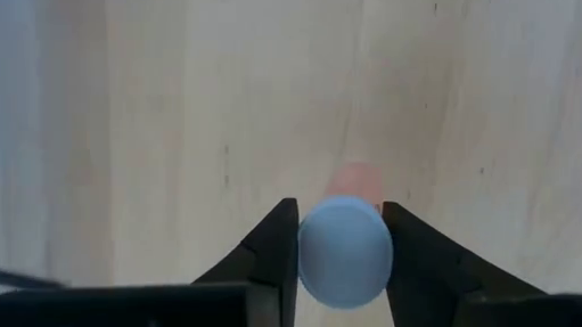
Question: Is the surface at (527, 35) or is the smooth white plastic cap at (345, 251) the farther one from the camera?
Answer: The surface at (527, 35).

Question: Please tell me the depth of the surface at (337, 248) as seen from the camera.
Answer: 89 mm.

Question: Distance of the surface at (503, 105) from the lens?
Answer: 171 mm.

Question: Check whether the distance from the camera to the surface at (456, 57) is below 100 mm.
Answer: No.

